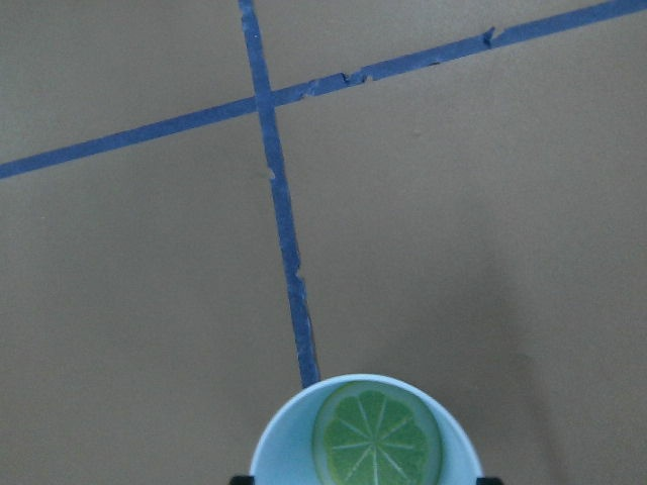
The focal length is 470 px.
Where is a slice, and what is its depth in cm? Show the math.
Position in the image: (376, 437)
Endpoints: (313, 432), (439, 432)
Apparent size = 439 - 313 = 126 px
Real size ≈ 6.1 cm
Distance = focal length * real size / apparent size = 470 * 6.1 / 126 = 22.8 cm
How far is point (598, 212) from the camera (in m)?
0.230
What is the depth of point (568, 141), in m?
0.238
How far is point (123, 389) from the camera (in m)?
0.261
